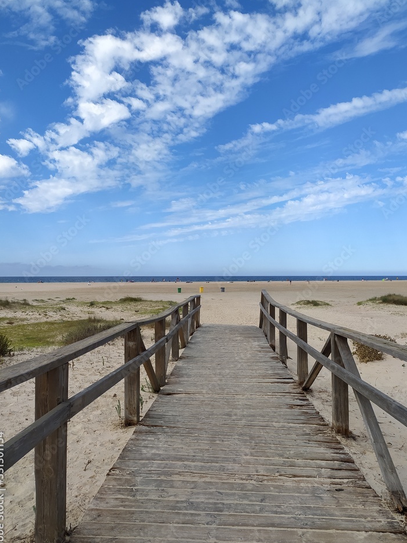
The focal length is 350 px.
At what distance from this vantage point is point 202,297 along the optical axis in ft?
93.0

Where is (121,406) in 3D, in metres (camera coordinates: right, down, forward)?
(-1.20, 1.99, 5.11)

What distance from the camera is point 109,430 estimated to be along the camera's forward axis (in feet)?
13.5

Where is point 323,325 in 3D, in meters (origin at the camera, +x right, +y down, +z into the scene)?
(1.34, 0.61, 3.88)

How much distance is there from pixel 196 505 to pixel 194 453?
73 centimetres

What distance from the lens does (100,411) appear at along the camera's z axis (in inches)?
189

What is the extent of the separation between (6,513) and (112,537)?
3.95ft

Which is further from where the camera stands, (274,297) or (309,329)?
(274,297)

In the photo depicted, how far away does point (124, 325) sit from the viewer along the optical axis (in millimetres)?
3788

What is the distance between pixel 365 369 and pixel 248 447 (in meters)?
4.67

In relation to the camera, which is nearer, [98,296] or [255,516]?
[255,516]

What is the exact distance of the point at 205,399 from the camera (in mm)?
4537

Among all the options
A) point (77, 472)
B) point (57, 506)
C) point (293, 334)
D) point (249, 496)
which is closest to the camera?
point (57, 506)

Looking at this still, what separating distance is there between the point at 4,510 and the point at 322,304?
19349 mm

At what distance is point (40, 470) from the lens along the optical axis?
1979 millimetres

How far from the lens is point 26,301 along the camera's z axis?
77.2 ft

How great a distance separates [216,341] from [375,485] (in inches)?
235

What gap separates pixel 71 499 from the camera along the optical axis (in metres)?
2.76

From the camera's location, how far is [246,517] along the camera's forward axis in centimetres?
223

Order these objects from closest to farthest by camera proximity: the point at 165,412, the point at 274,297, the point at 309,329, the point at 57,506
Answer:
the point at 57,506
the point at 165,412
the point at 309,329
the point at 274,297

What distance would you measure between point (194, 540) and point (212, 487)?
57cm

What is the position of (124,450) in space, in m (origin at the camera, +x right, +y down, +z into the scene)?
(-0.71, 1.61, 3.12)

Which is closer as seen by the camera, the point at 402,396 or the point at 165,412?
the point at 165,412
